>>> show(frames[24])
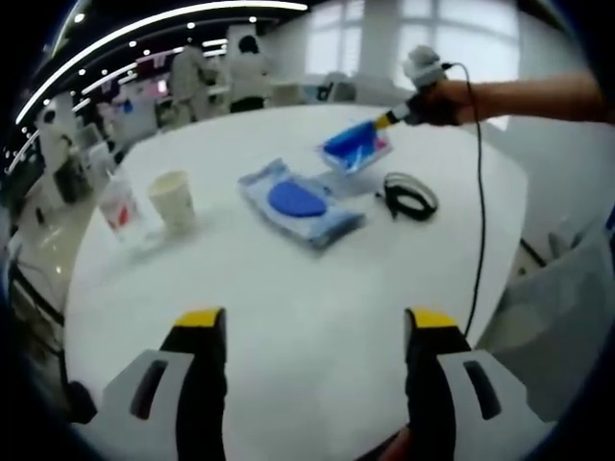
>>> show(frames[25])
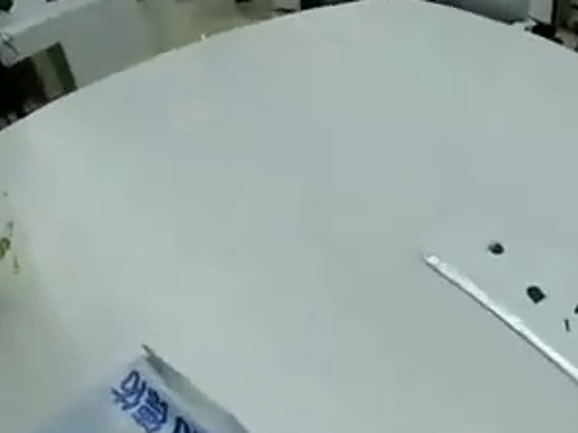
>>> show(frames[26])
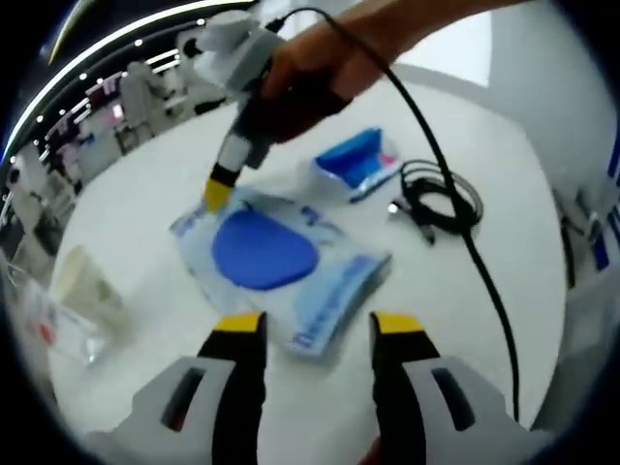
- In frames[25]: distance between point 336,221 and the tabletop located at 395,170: 63 millimeters
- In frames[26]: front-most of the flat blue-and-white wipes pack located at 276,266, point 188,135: The flat blue-and-white wipes pack located at 276,266
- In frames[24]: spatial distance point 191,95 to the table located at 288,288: 2618 millimeters
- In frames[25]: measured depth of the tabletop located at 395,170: 256 millimeters
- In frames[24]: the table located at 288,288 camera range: 223 millimeters
